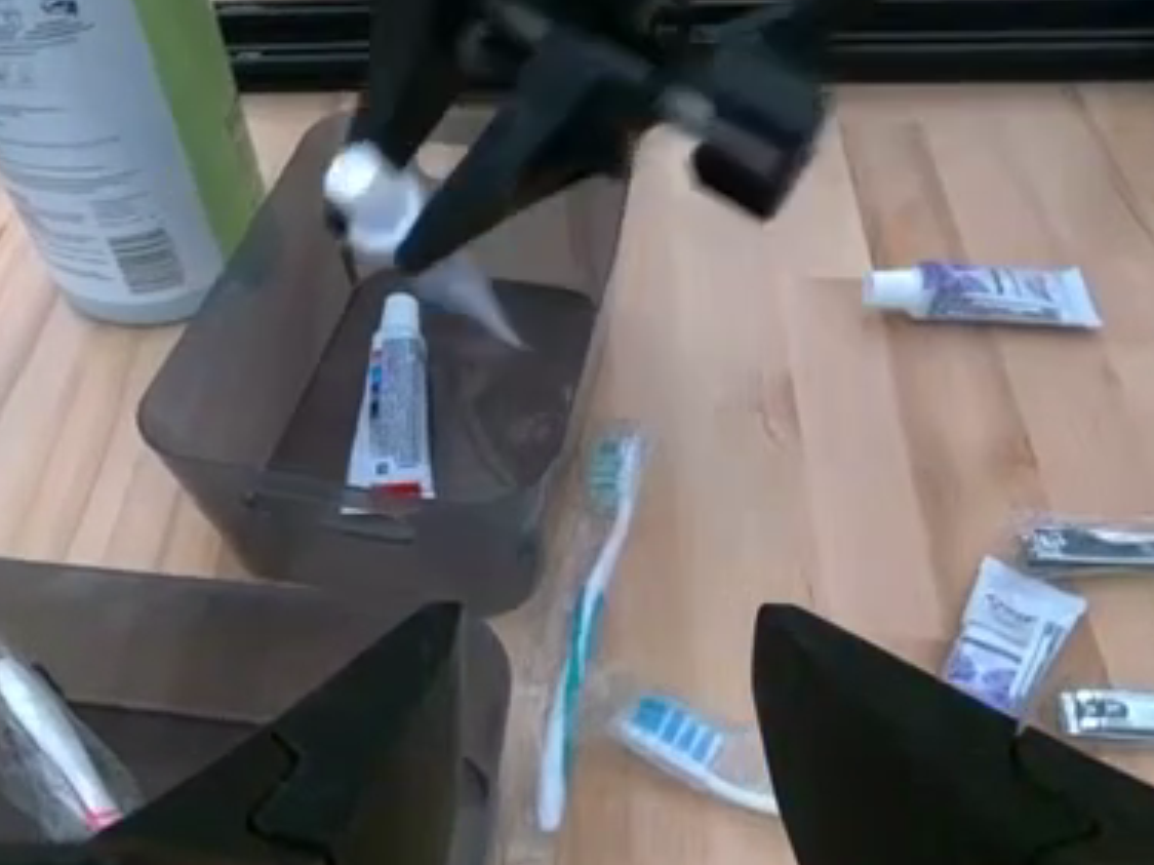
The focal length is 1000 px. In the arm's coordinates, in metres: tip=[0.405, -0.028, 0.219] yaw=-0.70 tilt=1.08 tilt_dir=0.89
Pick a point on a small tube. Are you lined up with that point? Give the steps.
Small tube: pixel (943, 290)
Going straight down, the gripper lands: below the picture
Offset right in the picture ~ 0.162 m
Offset up in the picture ~ 0.293 m
Picture right, in the arm's axes = (cos(yaw), sin(yaw)) = (cos(-0.70), sin(-0.70)) = (0.765, -0.644)
Picture up, in the arm's axes = (-sin(yaw), cos(yaw)) = (0.644, 0.765)
Move = offset right * picture right + offset up * picture up = 0.162 * (0.765, -0.644) + 0.293 * (0.644, 0.765) = (0.313, 0.120) m
Target = tip + move = (0.405, -0.028) + (0.313, 0.120) = (0.718, 0.092) m
Length of the move = sqrt(0.313**2 + 0.120**2) = 0.335 m
Lined up (within 0.02 m)? 0.335 >= 0.02, so no
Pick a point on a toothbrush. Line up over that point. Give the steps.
Toothbrush: pixel (623, 447)
Going straight down, the gripper lands: below the picture
Offset right in the picture ~ 0.019 m
Offset up in the picture ~ 0.218 m
Picture right, in the arm's axes = (cos(yaw), sin(yaw)) = (cos(-0.70), sin(-0.70)) = (0.765, -0.644)
Picture up, in the arm's axes = (-sin(yaw), cos(yaw)) = (0.644, 0.765)
Move = offset right * picture right + offset up * picture up = 0.019 * (0.765, -0.644) + 0.218 * (0.644, 0.765) = (0.155, 0.155) m
Target = tip + move = (0.405, -0.028) + (0.155, 0.155) = (0.560, 0.127) m
Length of the move = sqrt(0.155**2 + 0.155**2) = 0.219 m
Lined up already (within 0.02 m)? 0.219 >= 0.02, so no
